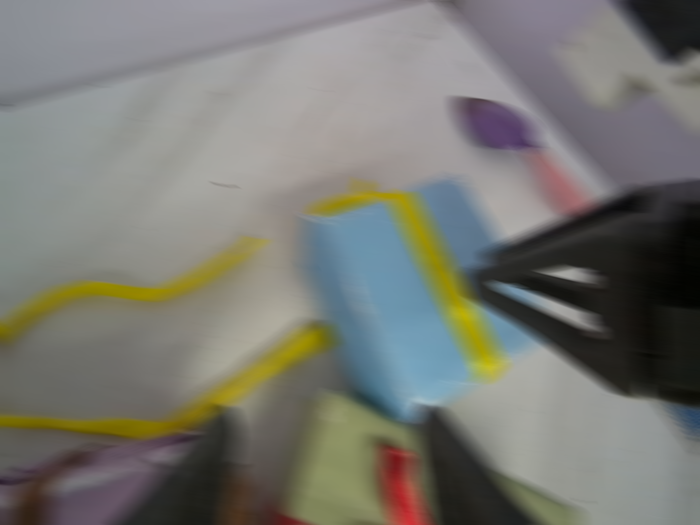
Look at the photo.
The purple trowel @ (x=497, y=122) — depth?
It's about 0.375 m away.
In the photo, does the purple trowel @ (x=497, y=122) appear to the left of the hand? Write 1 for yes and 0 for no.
0
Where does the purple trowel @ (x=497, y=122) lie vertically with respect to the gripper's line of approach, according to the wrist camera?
The purple trowel @ (x=497, y=122) is 0.048 m up.
